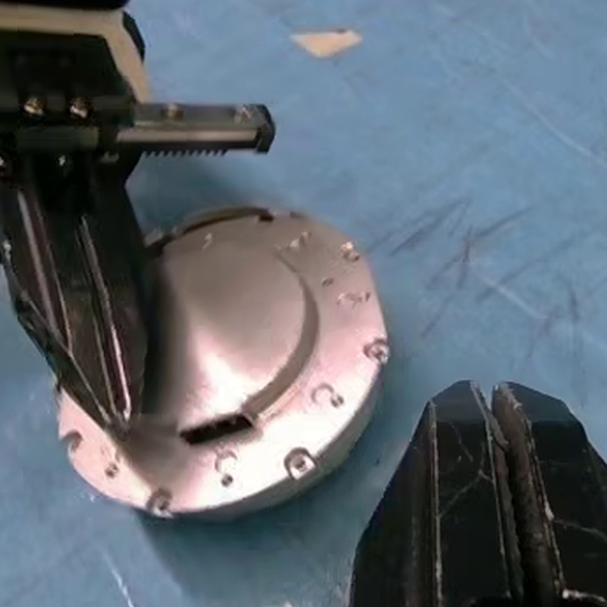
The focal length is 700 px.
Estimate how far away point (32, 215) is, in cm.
15.2
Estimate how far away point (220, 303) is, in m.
0.186
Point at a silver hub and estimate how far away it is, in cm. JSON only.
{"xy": [273, 338], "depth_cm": 18.2}
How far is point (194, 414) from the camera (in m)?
0.166
